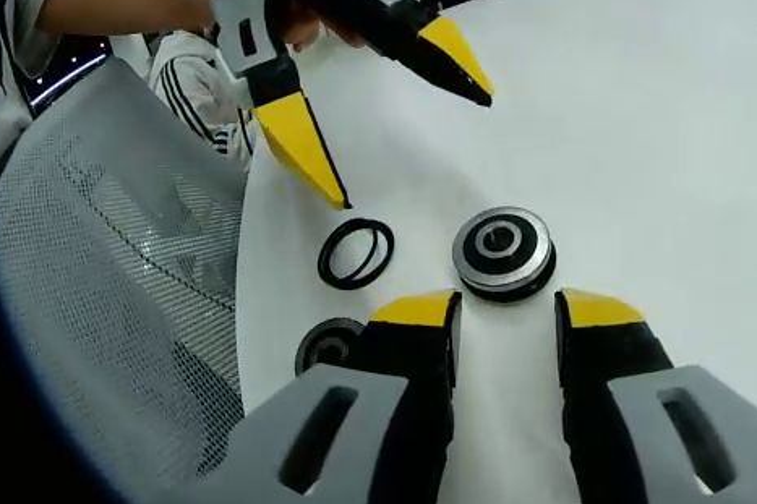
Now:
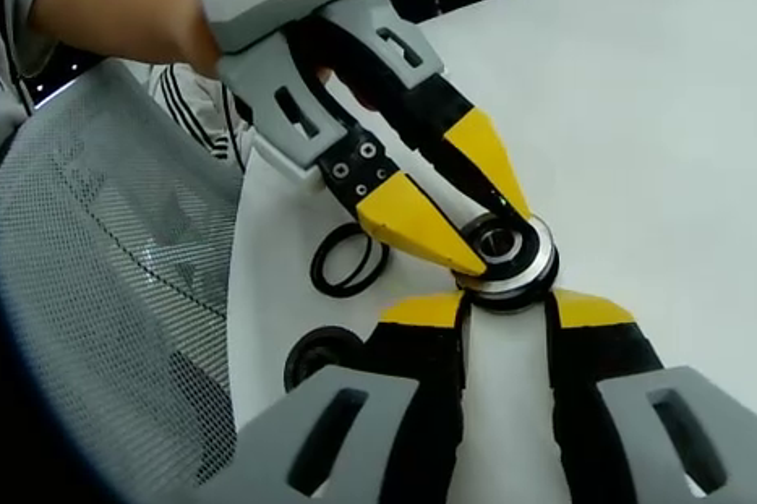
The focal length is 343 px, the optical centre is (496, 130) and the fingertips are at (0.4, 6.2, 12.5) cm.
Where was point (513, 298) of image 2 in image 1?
[512, 291]
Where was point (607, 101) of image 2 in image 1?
[605, 101]
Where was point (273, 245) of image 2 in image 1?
[280, 238]
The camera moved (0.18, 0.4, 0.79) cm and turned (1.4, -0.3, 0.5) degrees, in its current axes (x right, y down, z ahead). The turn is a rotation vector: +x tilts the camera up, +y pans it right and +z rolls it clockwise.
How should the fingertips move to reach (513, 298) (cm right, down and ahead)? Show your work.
In image 1: (512, 291)
Lens distortion: small
With the camera's turn undone = (512, 291) rotated by (-1.4, 0.3, -0.5) degrees = (515, 301)
Parallax in y = 301 - 298 = 3 px, too small to triangulate
Depth by eye ≈ 11.6 cm
Right of the camera ≈ 0.6 cm
Down from the camera ≈ 6.2 cm
Offset = (right, down, depth) - fingertips = (0.6, 6.2, 11.6) - (0.4, 6.2, 12.5) = (0.2, 0.0, -0.9) cm
Would the fingertips close on that exact spot? yes
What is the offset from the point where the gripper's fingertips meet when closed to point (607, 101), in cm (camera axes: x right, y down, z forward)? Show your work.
In image 1: (605, 101)
Lens distortion: small
With the camera's turn undone = (605, 101) rotated by (-1.4, 0.3, -0.5) degrees = (607, 108)
Parallax in y = 108 - 101 = 7 px, too small to triangulate
Depth by eye ≈ 23.3 cm
Right of the camera ≈ 7.8 cm
Down from the camera ≈ -2.1 cm
Offset = (right, down, depth) - fingertips = (7.8, -2.1, 23.3) - (0.4, 6.2, 12.5) = (7.4, -8.3, 10.8) cm
Would the fingertips close on that exact spot? no
